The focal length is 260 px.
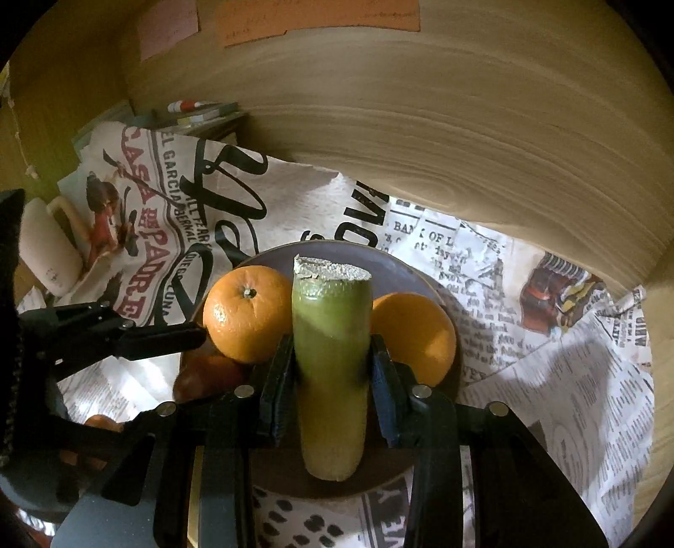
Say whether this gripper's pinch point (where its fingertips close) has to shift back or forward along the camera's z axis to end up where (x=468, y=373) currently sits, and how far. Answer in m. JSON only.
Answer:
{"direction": "forward", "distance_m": 0.033}

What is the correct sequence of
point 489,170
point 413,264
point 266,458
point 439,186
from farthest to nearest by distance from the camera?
point 413,264
point 439,186
point 489,170
point 266,458

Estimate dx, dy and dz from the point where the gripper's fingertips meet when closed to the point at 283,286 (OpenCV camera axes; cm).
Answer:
(-2.9, -3.2, 2.6)

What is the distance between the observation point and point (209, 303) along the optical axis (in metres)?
0.15

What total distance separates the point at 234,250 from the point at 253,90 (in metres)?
0.17

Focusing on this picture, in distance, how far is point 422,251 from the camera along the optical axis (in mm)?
241

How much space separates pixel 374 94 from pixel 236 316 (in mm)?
202

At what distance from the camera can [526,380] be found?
5.97 inches

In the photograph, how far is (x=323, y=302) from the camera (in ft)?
0.31

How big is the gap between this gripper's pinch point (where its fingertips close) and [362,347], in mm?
33

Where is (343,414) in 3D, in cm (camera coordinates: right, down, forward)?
(0.5, 5.8, 10.0)

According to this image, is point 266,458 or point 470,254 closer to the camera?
point 266,458

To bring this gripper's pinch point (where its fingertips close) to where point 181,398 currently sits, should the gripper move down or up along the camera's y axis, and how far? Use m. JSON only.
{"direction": "down", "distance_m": 0.026}

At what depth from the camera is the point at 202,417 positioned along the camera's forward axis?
0.221 feet

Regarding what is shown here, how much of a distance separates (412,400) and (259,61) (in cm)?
29.4

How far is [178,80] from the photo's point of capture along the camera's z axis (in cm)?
22.3

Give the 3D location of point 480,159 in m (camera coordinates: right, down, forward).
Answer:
(0.125, -0.100, 0.175)

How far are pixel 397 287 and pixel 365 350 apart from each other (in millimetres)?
104

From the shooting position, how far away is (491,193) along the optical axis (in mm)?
190

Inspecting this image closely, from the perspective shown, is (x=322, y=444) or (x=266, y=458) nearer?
(x=322, y=444)

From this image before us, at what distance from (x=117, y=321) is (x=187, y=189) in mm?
136

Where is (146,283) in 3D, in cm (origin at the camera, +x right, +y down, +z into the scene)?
(-19.4, 0.4, 22.5)

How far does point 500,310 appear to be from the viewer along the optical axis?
0.20 meters

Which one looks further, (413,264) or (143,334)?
(413,264)

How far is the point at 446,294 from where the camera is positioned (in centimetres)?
21.7

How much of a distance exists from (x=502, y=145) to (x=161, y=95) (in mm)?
431

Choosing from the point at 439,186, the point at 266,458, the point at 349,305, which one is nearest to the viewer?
the point at 349,305
